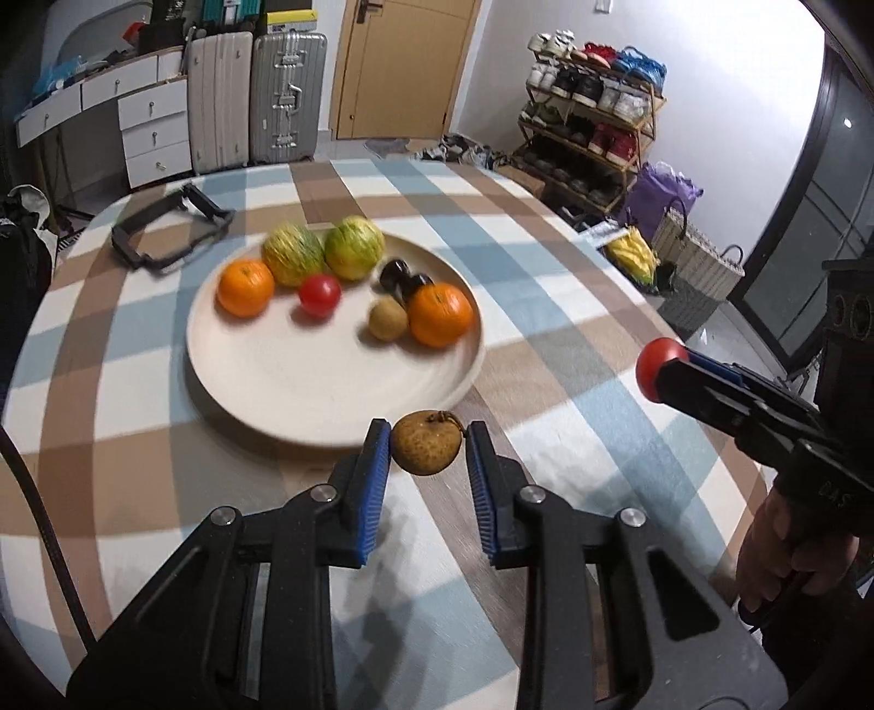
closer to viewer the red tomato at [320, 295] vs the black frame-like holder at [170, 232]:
The red tomato
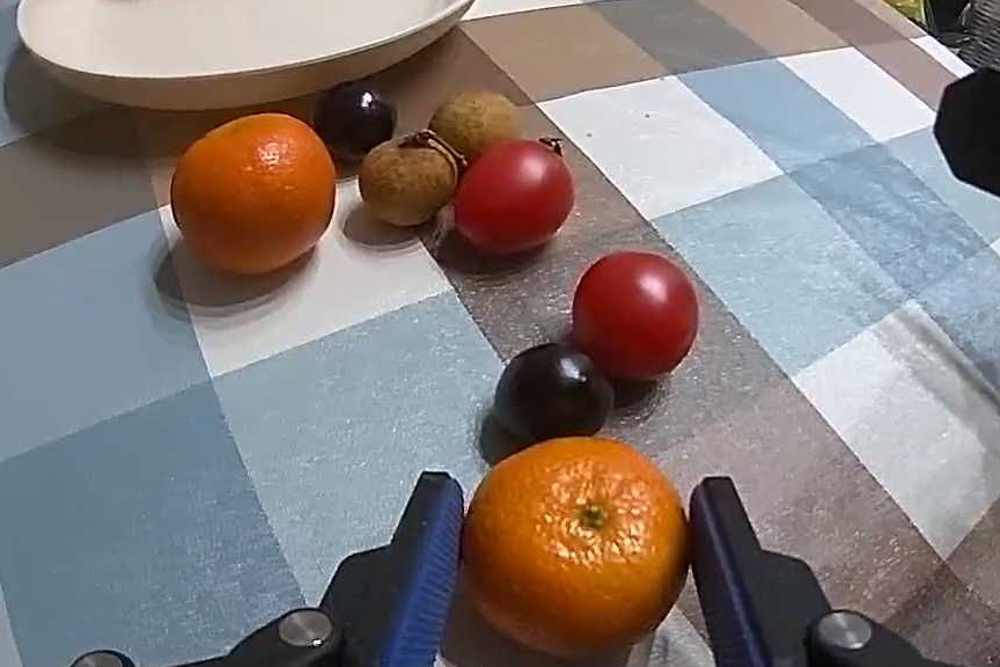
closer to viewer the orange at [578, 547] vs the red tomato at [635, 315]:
The orange
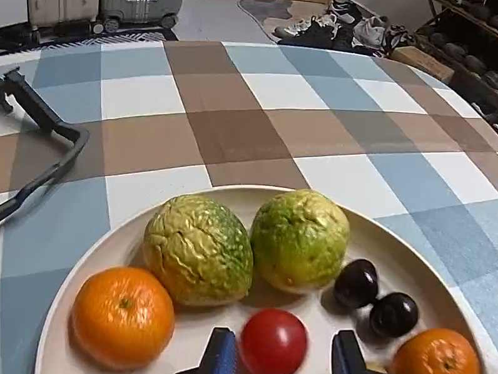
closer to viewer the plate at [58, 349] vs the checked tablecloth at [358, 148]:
The plate
